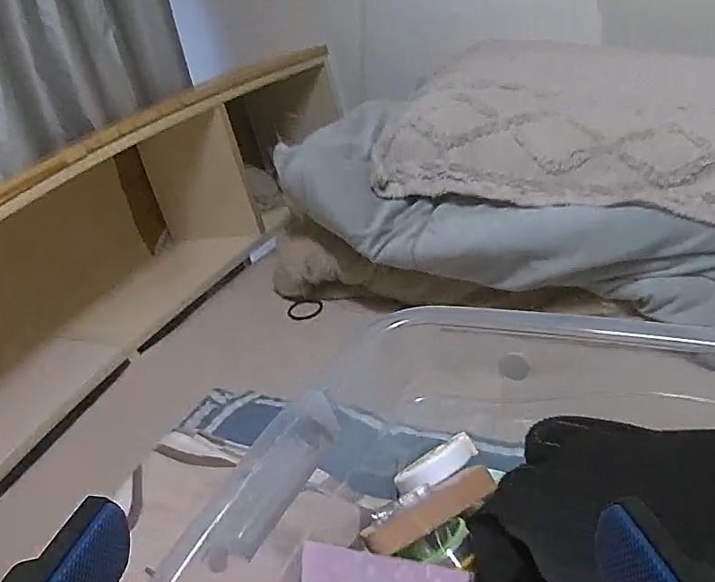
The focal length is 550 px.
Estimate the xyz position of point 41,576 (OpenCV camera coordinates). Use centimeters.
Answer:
(-5.5, 4.7, 7.4)

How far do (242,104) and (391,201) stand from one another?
27.75 inches

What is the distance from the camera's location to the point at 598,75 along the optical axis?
0.652 meters

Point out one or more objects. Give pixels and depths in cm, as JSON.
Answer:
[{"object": "bunched-up grey-blue duvet", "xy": [630, 256], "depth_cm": 52.6}]

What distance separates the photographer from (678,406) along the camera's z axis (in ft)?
0.837

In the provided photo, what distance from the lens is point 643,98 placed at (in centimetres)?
59.1

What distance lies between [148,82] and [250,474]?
1064 mm

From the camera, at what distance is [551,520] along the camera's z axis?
0.221 meters

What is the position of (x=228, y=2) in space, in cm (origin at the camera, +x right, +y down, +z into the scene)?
(-29.7, -67.0, 112.9)

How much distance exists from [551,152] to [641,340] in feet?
1.294

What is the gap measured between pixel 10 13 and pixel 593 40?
1043mm

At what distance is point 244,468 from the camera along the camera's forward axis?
0.260 metres

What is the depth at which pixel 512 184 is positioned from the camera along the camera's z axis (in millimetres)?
611

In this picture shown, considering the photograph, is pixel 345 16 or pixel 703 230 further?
pixel 345 16

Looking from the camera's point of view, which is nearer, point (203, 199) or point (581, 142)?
point (581, 142)

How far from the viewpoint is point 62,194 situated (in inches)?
34.71

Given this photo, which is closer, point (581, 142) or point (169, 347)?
point (581, 142)

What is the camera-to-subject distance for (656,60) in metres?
0.653
